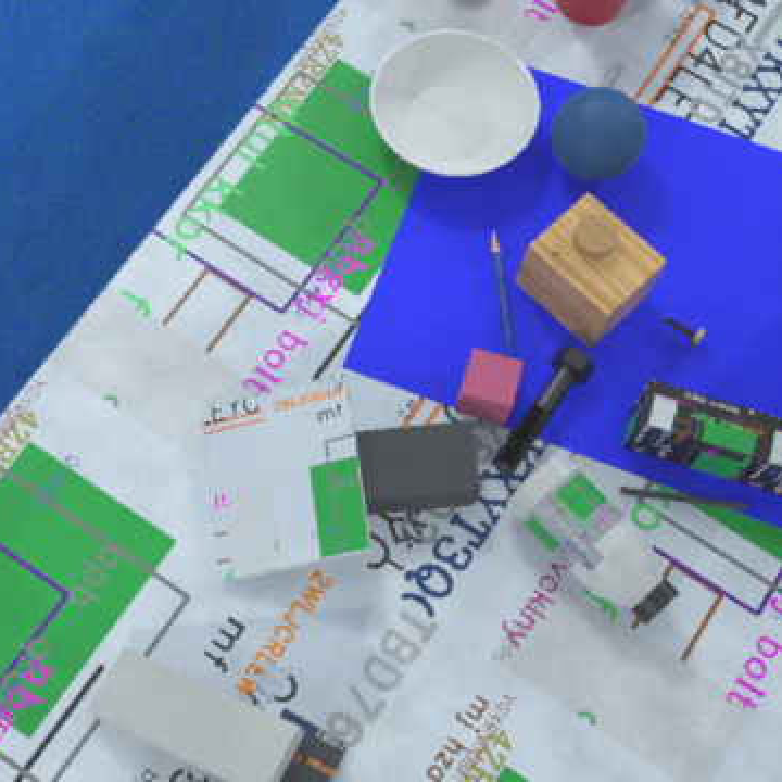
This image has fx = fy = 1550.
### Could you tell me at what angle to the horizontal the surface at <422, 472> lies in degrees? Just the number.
0

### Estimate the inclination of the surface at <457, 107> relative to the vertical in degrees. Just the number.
90

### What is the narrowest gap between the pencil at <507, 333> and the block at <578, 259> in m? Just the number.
0.007

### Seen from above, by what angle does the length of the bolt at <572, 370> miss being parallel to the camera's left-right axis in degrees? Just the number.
57

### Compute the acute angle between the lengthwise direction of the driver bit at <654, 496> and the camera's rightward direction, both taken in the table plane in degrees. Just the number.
6

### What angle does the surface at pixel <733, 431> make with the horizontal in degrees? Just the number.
0

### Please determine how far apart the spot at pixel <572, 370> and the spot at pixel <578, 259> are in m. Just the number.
0.075

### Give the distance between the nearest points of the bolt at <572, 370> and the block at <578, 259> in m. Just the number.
0.016

